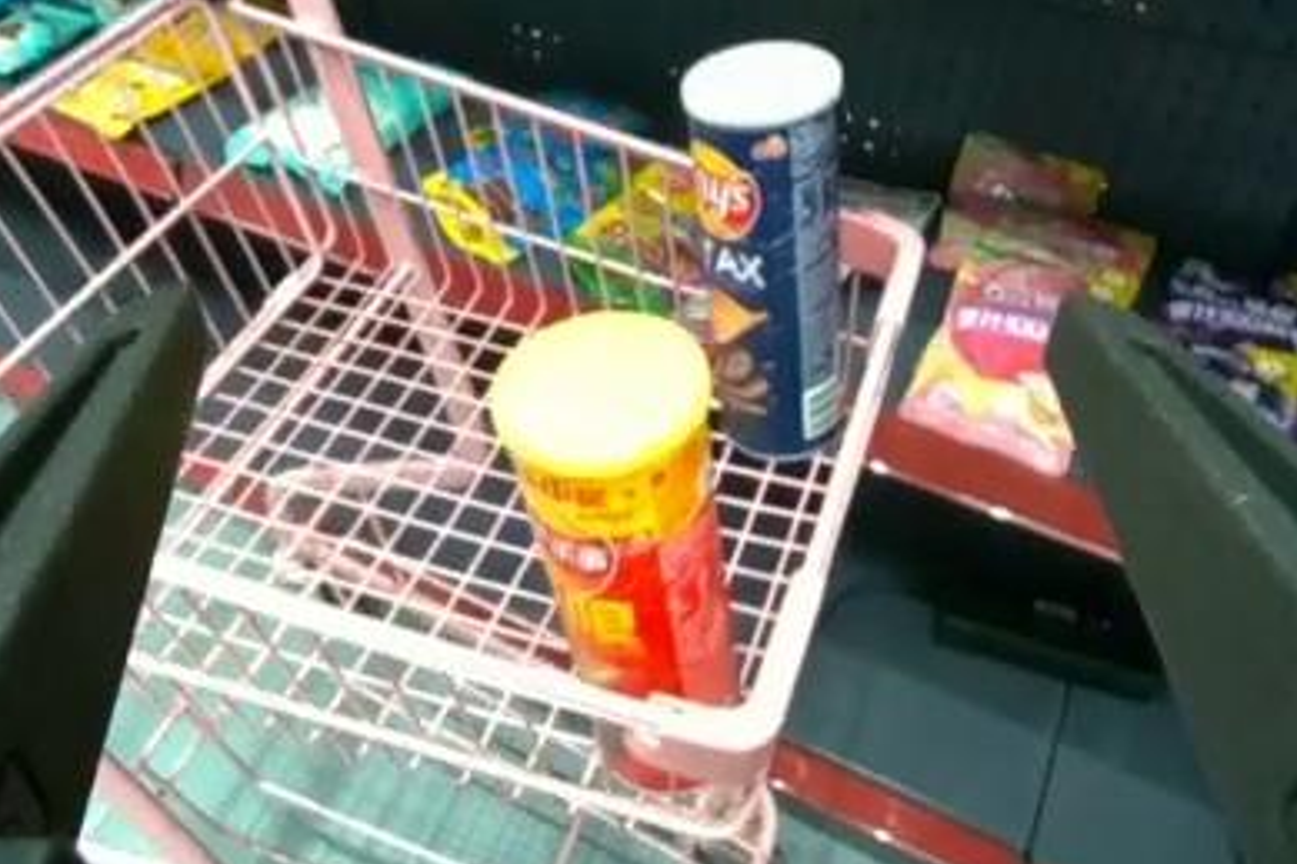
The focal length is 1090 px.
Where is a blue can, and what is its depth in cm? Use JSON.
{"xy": [775, 241], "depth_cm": 49.3}
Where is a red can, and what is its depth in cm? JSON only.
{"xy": [621, 542], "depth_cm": 34.6}
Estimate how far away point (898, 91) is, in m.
0.908
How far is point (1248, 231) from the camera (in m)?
0.842
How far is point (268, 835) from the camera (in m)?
1.021
